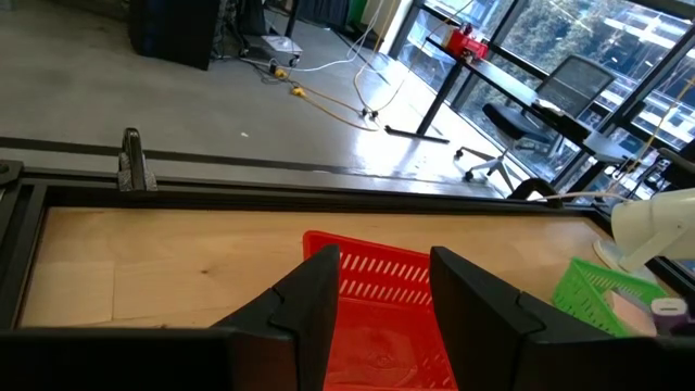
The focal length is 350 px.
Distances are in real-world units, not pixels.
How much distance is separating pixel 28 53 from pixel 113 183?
91.49 inches

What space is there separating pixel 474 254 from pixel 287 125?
2108 mm

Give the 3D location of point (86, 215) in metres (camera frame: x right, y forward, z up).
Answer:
(-0.197, 0.260, -0.012)

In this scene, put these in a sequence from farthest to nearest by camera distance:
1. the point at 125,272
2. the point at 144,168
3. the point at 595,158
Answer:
1. the point at 595,158
2. the point at 144,168
3. the point at 125,272

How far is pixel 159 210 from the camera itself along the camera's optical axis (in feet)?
0.954

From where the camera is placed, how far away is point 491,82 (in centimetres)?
216.1

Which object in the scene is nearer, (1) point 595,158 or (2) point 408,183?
(1) point 595,158

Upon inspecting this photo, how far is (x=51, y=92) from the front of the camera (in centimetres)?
168.9

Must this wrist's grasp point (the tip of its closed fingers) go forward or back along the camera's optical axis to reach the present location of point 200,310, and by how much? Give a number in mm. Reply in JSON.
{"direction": "forward", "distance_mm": 130}

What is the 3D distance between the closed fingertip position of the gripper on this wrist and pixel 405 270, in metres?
0.187

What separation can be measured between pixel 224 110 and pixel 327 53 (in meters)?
2.250

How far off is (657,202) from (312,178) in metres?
1.641

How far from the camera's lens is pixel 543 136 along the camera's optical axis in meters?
2.562

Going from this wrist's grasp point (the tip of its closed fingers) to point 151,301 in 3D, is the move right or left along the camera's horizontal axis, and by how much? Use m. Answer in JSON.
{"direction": "left", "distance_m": 0.142}

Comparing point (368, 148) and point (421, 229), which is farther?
point (368, 148)

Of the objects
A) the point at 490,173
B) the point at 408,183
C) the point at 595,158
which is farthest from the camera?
the point at 490,173

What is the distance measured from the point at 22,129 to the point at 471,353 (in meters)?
1.969

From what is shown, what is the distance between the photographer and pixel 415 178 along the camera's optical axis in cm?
254.2

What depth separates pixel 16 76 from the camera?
1.676 metres

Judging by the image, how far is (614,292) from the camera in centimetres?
38.2

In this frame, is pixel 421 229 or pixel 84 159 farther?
pixel 84 159

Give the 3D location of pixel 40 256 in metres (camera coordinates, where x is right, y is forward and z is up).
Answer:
(-0.200, 0.224, -0.037)

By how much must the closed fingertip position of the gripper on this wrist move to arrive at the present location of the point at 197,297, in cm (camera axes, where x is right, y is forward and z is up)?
(-11.8, 13.6, -5.0)

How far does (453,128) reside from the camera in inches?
145.90

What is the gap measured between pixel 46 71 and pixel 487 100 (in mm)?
3550

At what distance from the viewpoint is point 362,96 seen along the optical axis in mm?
3434

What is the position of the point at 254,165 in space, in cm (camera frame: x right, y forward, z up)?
(-51.4, 188.0, 17.8)
